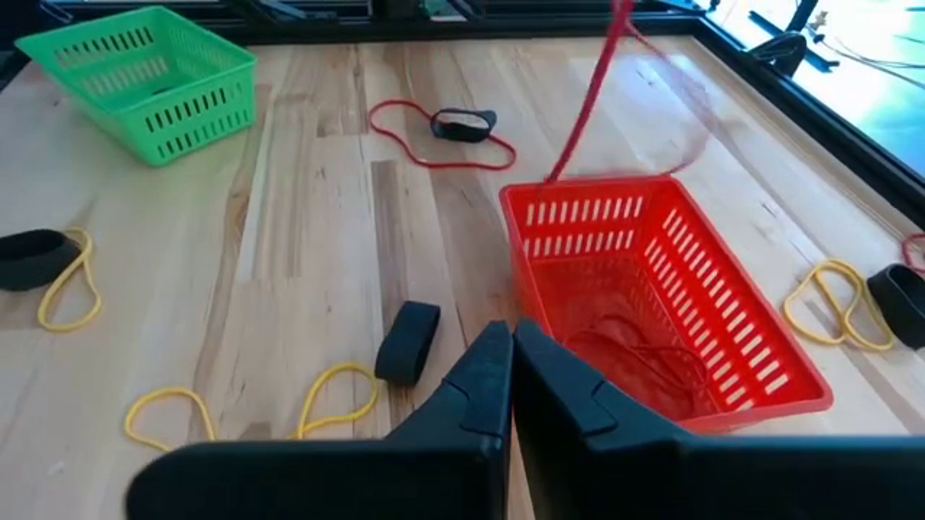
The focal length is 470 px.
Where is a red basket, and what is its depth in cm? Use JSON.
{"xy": [622, 253], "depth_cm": 31.3}
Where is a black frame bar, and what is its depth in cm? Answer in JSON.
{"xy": [885, 172], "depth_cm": 37.9}
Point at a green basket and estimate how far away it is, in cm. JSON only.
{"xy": [152, 74], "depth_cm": 43.2}
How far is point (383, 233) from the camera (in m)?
0.32
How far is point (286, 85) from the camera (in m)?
0.45
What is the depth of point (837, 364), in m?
0.27
